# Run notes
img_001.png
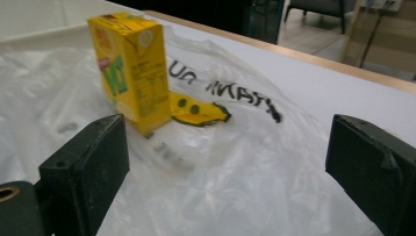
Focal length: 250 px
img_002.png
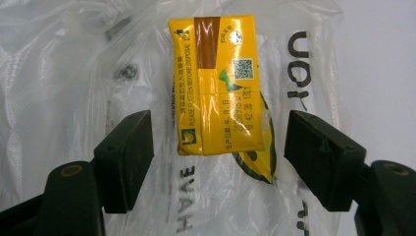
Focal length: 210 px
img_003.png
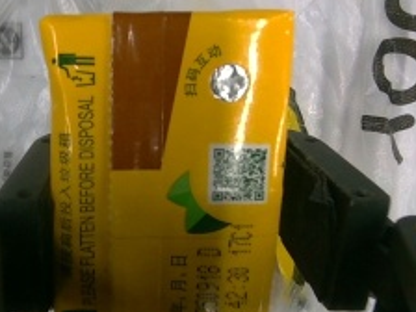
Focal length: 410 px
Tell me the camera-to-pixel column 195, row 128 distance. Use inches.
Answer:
2.6 inches.
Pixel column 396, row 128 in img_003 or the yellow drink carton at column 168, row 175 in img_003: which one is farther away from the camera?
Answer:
Pixel column 396, row 128 in img_003.
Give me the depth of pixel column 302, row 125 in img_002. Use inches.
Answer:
3.5 inches.
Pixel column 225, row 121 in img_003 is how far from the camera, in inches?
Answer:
2.7 inches.
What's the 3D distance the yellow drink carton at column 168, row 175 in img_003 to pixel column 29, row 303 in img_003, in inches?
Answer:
1.4 inches.
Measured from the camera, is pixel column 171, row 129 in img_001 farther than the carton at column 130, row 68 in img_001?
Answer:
Yep.
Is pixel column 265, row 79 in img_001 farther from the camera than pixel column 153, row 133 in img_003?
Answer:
Yep.
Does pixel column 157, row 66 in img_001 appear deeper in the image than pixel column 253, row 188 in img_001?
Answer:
Yep.
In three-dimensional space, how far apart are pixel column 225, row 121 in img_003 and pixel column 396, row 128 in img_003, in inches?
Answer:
4.9 inches.
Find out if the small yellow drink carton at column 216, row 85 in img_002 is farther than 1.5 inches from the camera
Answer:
Yep.
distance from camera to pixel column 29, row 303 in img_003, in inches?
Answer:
2.8 inches.
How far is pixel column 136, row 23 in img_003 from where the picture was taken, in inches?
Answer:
2.4 inches.
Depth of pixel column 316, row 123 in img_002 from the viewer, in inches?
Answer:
3.4 inches.
